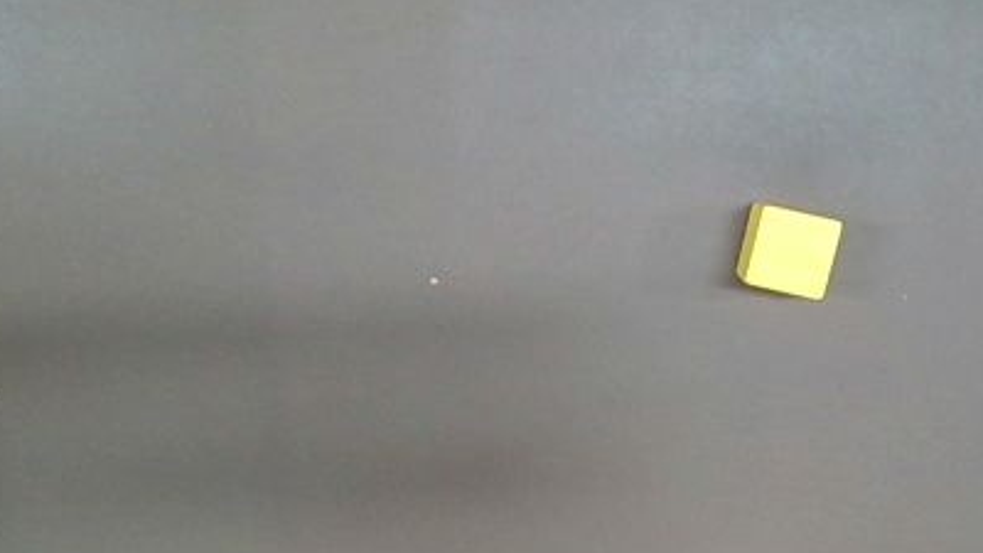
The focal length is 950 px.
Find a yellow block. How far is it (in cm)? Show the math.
Pixel: (790, 247)
Opposite edges: (745, 241), (831, 261)
Span in the image = √((831 − 745)² + (261 − 241)²) = 88 px
Physical span ≈ 5.3 cm
Depth = focal length × physical span ÷ span in the image = 950 × 5.3 ÷ 88 = 57.2 cm
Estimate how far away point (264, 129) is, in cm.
60.8
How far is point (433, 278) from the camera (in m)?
0.63
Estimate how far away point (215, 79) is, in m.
0.60
